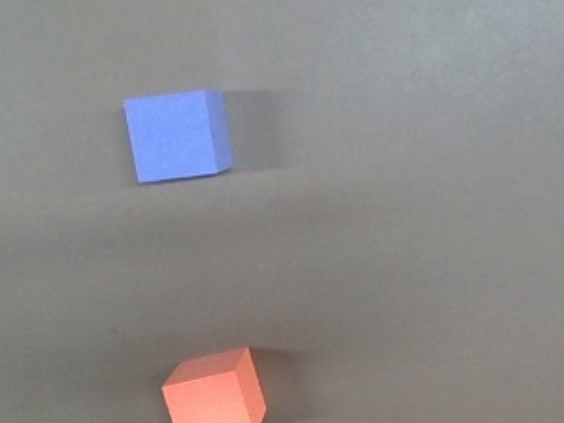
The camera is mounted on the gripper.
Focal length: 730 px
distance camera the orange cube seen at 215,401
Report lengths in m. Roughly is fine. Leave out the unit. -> 0.58
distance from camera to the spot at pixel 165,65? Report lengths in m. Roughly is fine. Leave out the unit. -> 0.60
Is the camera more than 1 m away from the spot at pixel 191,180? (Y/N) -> N
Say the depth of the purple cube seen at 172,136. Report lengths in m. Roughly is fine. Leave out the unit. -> 0.55
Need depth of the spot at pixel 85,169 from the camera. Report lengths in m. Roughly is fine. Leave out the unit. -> 0.62
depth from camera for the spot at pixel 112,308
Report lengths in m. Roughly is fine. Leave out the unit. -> 0.64
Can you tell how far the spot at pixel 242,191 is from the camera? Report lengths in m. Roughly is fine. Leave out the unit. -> 0.61
